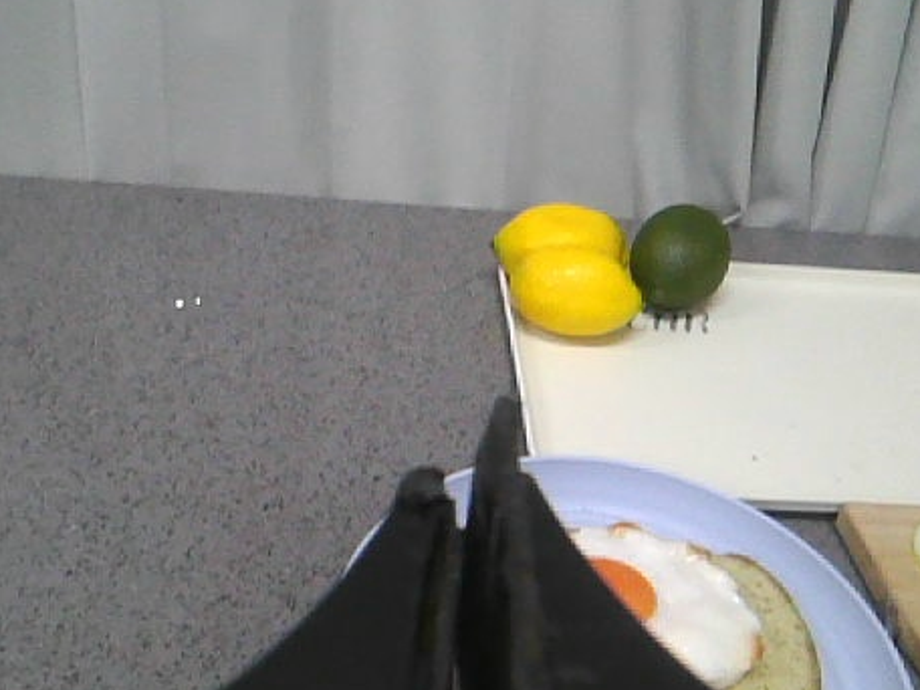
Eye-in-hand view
### Teleop here, how wide is the lime at (682, 241) so I can set the jaws?
0.065 m

### Find the distance between the lime at (682, 241) and the camera.
0.650 m

